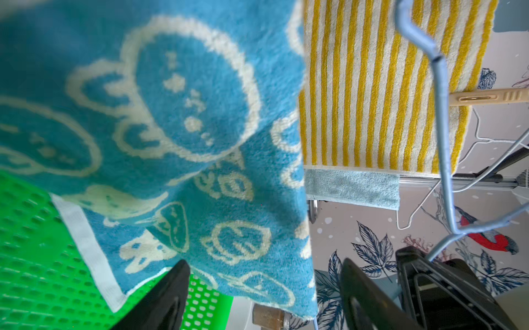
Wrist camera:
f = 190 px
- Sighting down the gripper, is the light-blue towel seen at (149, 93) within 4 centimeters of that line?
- no
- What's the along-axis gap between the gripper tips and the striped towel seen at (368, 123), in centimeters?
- 18.7 centimeters
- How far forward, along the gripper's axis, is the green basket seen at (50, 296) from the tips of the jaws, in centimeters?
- 2.9 centimeters
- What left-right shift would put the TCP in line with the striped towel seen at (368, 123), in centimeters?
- right: 14.4 centimeters
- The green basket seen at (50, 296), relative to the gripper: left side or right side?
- left
